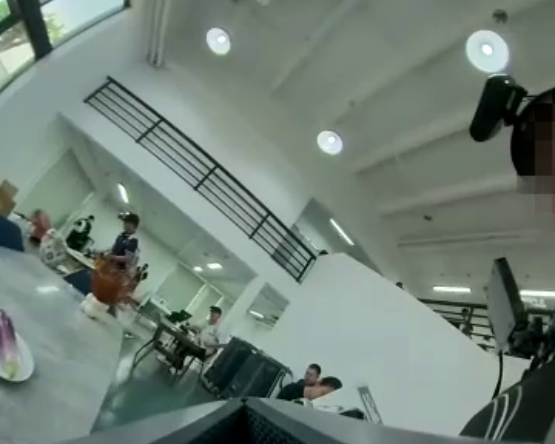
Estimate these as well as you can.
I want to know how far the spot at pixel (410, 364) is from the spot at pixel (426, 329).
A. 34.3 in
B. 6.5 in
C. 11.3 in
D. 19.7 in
D. 19.7 in
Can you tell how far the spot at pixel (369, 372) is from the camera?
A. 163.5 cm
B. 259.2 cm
B. 259.2 cm
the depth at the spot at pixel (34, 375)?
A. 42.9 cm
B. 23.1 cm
B. 23.1 cm
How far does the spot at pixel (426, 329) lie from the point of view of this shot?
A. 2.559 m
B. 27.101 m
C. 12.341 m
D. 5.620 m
A. 2.559 m
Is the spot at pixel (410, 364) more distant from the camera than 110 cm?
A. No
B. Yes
B. Yes
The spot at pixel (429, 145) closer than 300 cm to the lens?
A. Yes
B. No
B. No
